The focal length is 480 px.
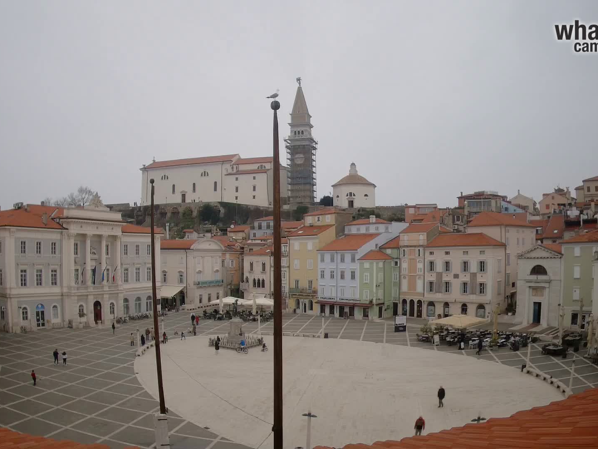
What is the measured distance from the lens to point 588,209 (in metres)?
71.5

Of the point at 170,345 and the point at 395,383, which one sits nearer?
the point at 395,383

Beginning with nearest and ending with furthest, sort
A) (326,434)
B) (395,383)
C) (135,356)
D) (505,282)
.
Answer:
1. (326,434)
2. (395,383)
3. (135,356)
4. (505,282)

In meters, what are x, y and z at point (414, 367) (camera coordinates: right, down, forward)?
(7.47, 9.33, 31.88)

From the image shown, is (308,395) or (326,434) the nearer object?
(326,434)

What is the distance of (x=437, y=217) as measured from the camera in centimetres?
6566

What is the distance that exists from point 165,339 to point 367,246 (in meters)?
27.3

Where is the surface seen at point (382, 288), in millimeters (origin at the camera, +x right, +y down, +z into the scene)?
(9506, 7394, 55994)

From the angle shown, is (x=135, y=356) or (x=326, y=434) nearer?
(x=326, y=434)

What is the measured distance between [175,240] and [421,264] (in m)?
33.7

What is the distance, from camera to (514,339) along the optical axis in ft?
125

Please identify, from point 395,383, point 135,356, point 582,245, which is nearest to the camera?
point 395,383

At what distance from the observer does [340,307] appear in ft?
189

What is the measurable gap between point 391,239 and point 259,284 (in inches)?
751

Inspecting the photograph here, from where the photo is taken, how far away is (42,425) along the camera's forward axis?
794 inches

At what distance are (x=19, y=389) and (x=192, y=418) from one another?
36.3ft

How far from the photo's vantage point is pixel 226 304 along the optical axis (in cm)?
5846

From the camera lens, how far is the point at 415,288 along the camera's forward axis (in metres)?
55.1

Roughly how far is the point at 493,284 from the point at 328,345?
68.3ft

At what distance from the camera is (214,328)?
47.7 meters

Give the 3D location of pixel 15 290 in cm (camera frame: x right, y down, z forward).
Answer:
(-2615, 612, 4260)

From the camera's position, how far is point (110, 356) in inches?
1357

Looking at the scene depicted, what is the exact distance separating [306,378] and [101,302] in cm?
2965
